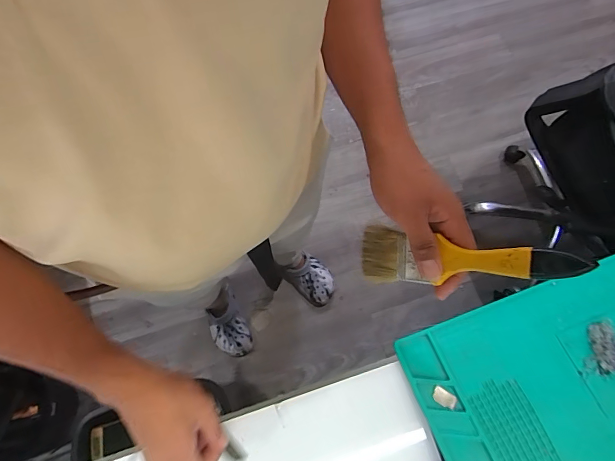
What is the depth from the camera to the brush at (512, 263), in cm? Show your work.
Edges: (361, 238), (590, 272)
Actual span parallel to the image plane ~ 20.7 cm
Span in pixels = sqrt((590 - 361)**2 + (272 - 238)**2) = 232 px
Focal length ~ 380 px
Depth = focal length * actual span / span in pixels = 380 * 20.7 / 232 = 33.9 cm
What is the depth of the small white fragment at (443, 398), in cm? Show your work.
Edges: (433, 390), (457, 406)
Actual span parallel to the image plane ~ 3.3 cm
Span in pixels = sqrt((457 - 433)**2 + (406 - 390)**2) = 29 px
Depth = focal length * actual span / span in pixels = 380 * 3.3 / 29 = 43.2 cm
